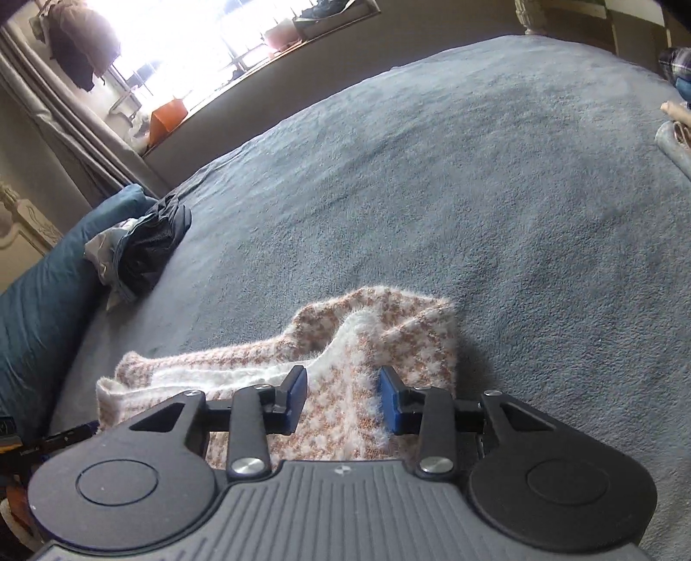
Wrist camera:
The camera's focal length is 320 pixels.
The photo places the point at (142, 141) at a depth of 56in.
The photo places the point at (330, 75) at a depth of 47in.
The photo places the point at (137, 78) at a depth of 60in.
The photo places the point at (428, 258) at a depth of 11in.
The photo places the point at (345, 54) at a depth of 44in.
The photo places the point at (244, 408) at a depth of 3in.
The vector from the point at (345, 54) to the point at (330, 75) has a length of 5in.
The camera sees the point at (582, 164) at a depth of 9in.
